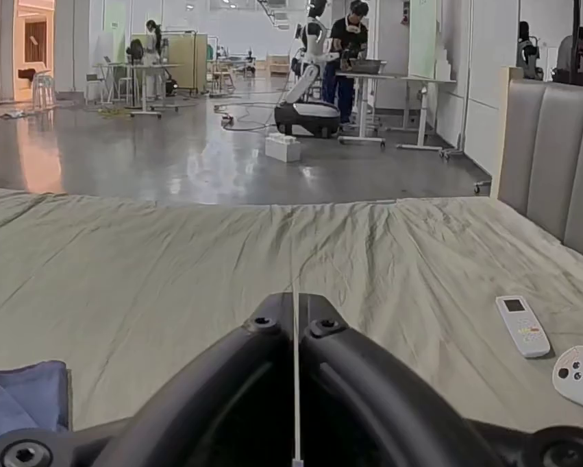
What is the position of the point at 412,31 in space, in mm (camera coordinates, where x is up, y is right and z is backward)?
(2278, 1421, -3914)

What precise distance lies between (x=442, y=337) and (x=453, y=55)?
3643 mm

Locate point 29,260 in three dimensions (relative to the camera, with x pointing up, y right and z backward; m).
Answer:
(-0.083, -0.517, -0.674)

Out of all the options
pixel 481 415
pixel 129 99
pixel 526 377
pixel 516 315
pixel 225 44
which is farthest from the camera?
pixel 225 44

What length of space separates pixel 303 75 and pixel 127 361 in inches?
152.50

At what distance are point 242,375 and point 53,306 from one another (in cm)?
61.7

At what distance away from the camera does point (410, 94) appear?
15.940ft

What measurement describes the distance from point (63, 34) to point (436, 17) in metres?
6.371

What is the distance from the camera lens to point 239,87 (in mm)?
6363

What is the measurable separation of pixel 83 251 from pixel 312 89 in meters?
3.900

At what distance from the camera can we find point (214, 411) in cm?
7.2

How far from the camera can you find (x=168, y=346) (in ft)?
1.717

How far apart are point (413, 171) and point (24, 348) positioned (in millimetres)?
3004

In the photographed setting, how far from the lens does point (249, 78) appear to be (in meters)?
6.308

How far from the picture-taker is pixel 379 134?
4318 millimetres

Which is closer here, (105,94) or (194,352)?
(194,352)

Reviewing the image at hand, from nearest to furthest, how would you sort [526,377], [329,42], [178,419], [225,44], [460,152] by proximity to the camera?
[178,419] < [526,377] < [460,152] < [329,42] < [225,44]

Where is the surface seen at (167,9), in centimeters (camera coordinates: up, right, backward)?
(409.4, -241.1, -621.5)

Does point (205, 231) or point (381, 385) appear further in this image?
point (205, 231)

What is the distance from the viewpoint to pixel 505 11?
213.7cm

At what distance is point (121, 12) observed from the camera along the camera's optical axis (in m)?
6.293

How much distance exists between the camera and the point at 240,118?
4913mm
